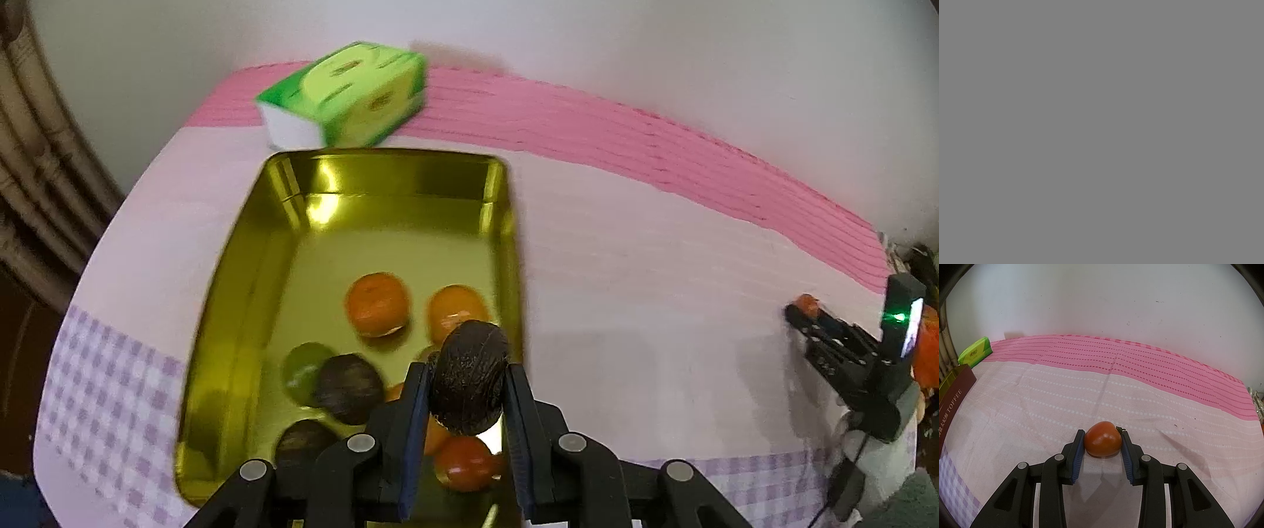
Operator: Distance between the red tomato @ 1102,442 and the spot at 1195,440 please
Use centimeters.
Robot: 12.4 cm.
Operator: How far back from the lens is the pink cloth @ 1040,406? Use centimeters.
Robot: 15.0 cm.
Operator: From where the camera stands, is the spot at 1109,406 or the red tomato @ 1102,442 closer?
Robot: The red tomato @ 1102,442.
Operator: Find the depth of the spot at 1045,348. Use centimeters.
Robot: 25.2 cm.
Operator: What's the z-distance of the spot at 1072,344 from the camera? Use centimeters.
Robot: 26.4 cm.
Operator: Compute the norm of the vector from the pink cloth @ 1040,406 to the spot at 1109,406. Use centimeters.
Robot: 8.9 cm.
Operator: Quick one: the spot at 1150,421 or the spot at 1101,444, which is farther out from the camera?
Robot: The spot at 1150,421.
Operator: How far is the spot at 1195,440 from where the picture was taken? Use centimeters.
Robot: 12.4 cm.
